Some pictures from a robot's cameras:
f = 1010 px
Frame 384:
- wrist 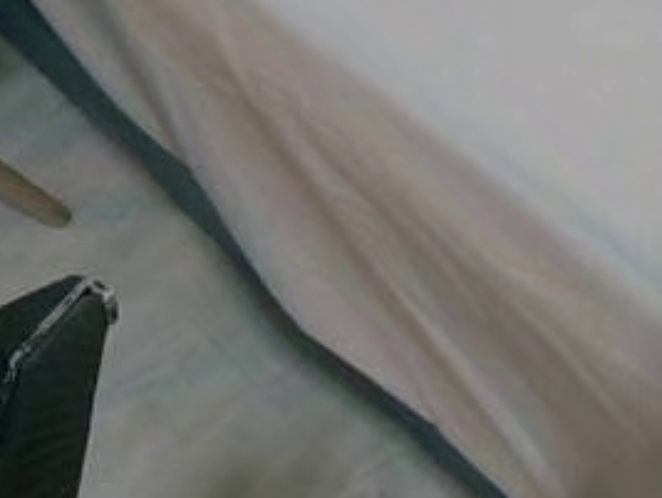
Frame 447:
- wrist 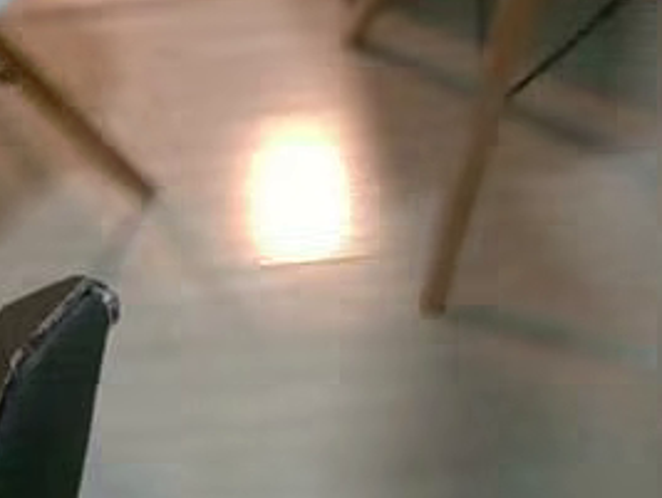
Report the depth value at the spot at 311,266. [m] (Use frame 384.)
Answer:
about 0.538 meters
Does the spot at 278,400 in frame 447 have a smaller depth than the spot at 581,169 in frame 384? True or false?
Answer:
false
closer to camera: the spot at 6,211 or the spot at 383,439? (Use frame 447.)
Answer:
the spot at 383,439
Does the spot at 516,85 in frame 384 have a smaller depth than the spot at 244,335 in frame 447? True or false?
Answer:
true
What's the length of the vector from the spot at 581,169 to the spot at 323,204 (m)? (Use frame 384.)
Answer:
about 0.147 meters
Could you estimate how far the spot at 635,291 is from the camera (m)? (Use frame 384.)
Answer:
about 0.369 meters
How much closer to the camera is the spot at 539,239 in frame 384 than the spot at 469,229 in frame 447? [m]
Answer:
0.579 meters
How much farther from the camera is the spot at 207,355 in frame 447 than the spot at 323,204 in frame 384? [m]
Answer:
0.422 meters
